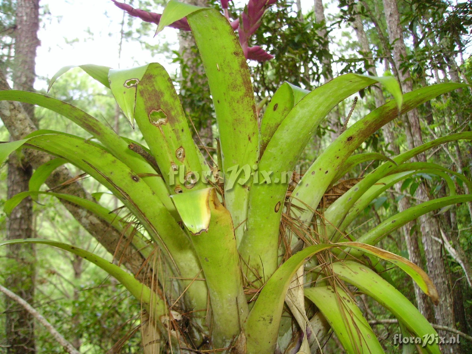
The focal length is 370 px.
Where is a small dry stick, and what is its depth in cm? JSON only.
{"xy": [348, 116], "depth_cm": 69.4}
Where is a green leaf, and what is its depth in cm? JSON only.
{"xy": [229, 104], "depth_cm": 56.5}
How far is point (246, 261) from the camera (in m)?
0.61
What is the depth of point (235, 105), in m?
0.57
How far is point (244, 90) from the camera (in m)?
0.57
